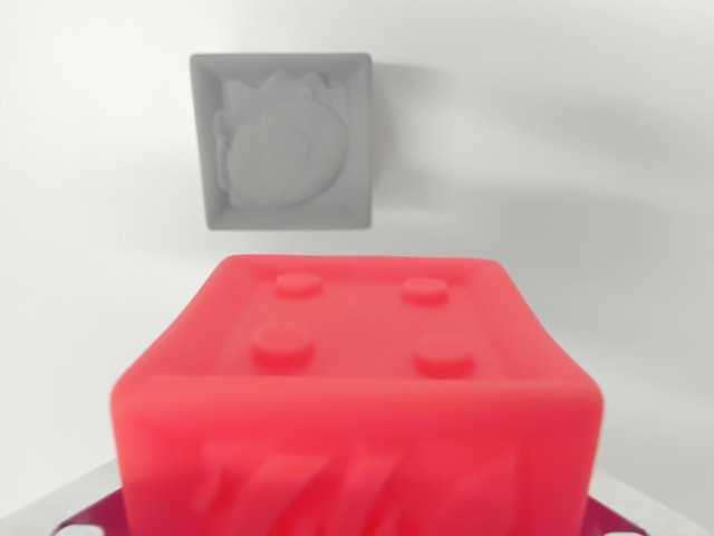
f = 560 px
[request] How much distance separates the camera from the spot at 250,417 in cm? A rough figure will do.
[reply] 7 cm.
[request] How much distance separates the camera from the spot at 447,139 in cm? A rough figure will do.
[reply] 23 cm.
[request] How much distance separates the camera from the spot at 216,95 in cm? A rough figure will do.
[reply] 17 cm.
[request] How much distance separates the camera from the spot at 481,204 in cm? A rough figure will do.
[reply] 23 cm.
[request] How much distance separates the camera from the spot at 391,64 in cm? A rough figure will do.
[reply] 22 cm.
[request] How much distance separates the camera from the spot at 422,120 in cm? A rough figure will do.
[reply] 22 cm.
[request] What's the distance from my viewpoint to the spot at 239,160 in cm? A rough figure will do.
[reply] 18 cm.
